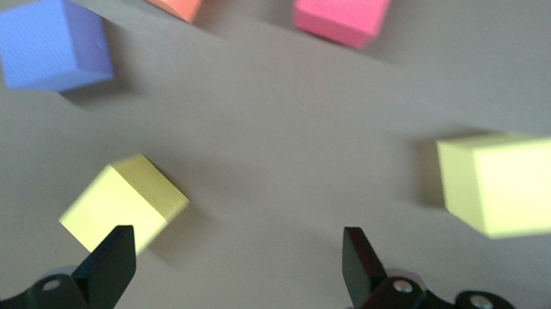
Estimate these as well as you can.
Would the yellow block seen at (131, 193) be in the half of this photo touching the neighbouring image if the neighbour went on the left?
yes

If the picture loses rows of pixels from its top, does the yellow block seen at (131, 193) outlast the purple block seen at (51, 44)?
yes

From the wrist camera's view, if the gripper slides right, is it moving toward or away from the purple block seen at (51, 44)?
away from

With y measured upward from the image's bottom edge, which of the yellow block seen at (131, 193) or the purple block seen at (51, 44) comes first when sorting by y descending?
the purple block

